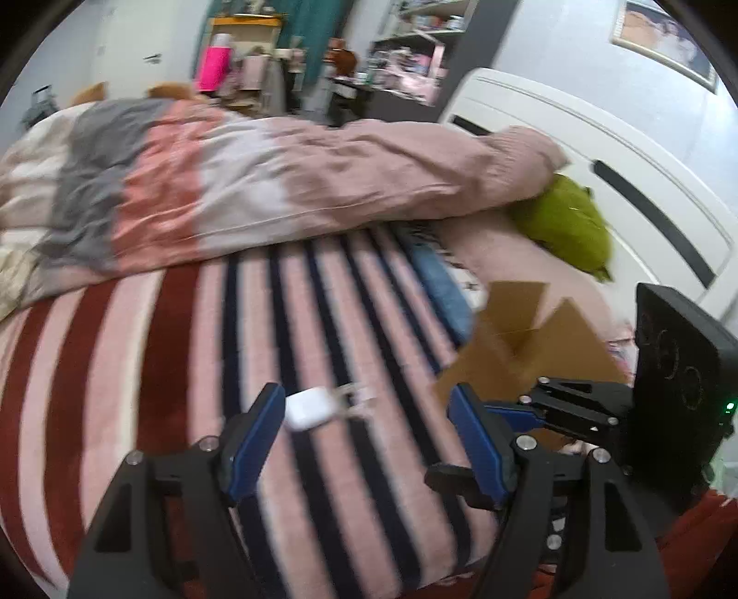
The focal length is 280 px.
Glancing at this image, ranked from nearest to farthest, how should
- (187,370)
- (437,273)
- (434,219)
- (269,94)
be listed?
(187,370) → (437,273) → (434,219) → (269,94)

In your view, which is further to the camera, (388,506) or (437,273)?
(437,273)

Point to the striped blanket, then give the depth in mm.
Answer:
[138,378], 241 mm

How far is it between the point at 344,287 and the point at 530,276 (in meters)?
0.381

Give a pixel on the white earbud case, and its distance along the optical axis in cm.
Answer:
(308, 407), 28.7 cm

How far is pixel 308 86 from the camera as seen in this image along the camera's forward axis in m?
1.921

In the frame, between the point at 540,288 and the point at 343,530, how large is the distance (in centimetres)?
36.2

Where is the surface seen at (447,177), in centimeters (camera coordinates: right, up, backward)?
(15.3, 25.8, -48.5)

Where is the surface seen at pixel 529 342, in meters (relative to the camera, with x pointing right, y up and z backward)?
(0.232, -0.043, -0.356)

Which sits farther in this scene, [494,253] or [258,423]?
[494,253]

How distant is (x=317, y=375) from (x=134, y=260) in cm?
34.3

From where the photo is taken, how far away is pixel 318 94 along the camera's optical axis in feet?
6.673

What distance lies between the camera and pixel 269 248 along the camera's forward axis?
1.531 feet

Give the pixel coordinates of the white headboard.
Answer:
[599, 152]

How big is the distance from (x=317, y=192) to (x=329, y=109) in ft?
6.911

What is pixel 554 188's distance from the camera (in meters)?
0.577

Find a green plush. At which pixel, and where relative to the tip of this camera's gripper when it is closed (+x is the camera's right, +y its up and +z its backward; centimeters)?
[569,227], offset (50.8, 24.6, -42.4)

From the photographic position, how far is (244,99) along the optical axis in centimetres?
170.8

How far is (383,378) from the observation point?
13.99 inches

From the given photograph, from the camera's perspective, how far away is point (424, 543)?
21.9cm

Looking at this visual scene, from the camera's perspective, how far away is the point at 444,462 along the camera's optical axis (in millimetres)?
293
